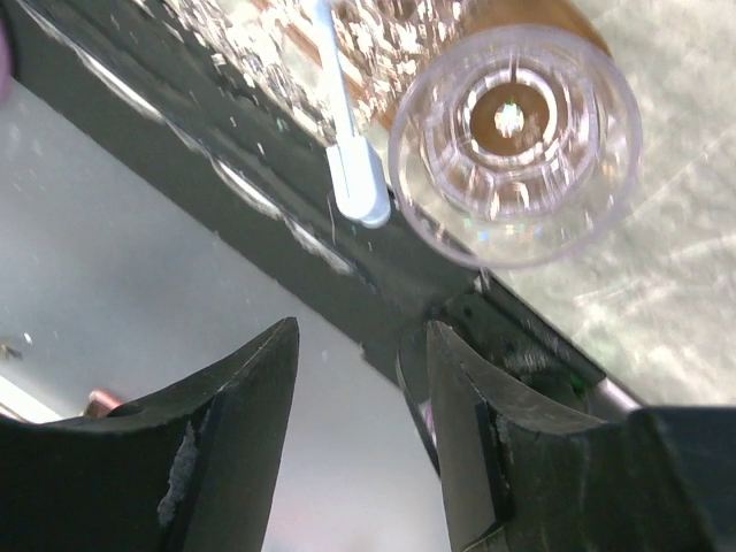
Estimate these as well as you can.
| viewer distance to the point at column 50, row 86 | 32 cm |
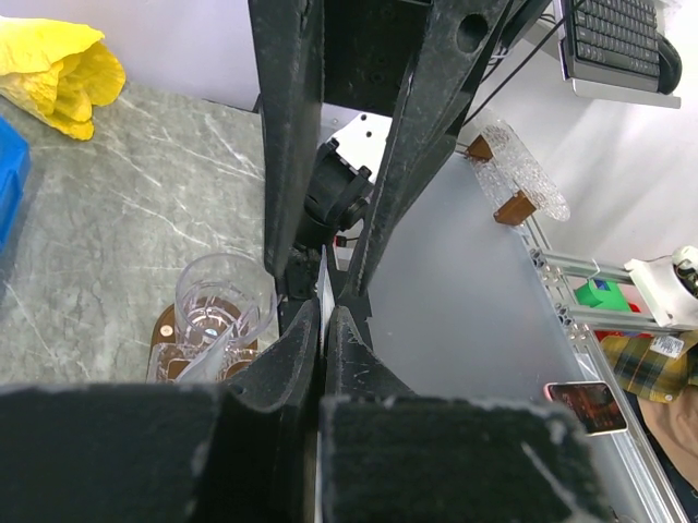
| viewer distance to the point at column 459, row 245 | 73 cm |
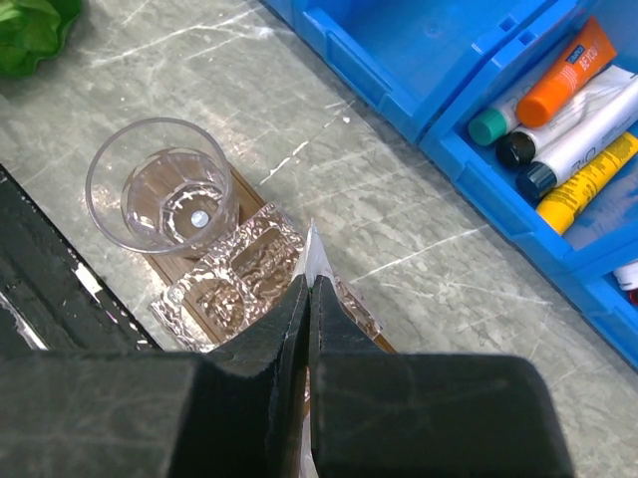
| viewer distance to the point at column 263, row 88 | 37 cm |
